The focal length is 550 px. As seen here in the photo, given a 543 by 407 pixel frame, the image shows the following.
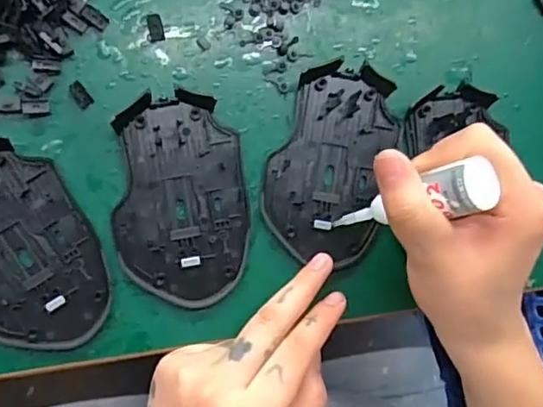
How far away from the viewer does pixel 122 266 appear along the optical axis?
295mm

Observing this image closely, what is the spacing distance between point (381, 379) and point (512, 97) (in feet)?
0.813

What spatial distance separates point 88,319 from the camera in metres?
0.292

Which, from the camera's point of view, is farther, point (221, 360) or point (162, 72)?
point (162, 72)

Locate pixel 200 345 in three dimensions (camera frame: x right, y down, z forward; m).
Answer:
(-0.039, 0.077, 0.296)

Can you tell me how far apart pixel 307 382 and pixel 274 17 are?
20.4cm

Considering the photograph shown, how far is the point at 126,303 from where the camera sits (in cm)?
29.7

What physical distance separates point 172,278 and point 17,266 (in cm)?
8.2

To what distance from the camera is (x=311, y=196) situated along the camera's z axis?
0.319 m

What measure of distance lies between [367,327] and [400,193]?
237 mm

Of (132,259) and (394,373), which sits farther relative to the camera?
(394,373)

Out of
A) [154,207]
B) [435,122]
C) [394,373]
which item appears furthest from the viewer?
[394,373]

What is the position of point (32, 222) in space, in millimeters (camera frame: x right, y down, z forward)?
(-128, 10, 287)

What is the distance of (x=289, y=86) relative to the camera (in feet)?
1.043

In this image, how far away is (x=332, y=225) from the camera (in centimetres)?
31.7

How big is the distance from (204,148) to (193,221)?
1.63 inches

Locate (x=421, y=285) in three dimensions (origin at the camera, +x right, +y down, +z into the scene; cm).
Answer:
(7.3, 4.0, 27.0)

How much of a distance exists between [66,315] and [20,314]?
24 millimetres

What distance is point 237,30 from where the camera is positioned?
12.30 inches

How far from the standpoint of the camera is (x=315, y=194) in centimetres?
31.9

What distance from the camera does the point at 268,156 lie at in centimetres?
31.3

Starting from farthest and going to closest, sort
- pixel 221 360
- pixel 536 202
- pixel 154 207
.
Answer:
pixel 154 207
pixel 221 360
pixel 536 202

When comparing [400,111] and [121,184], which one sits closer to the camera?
[121,184]
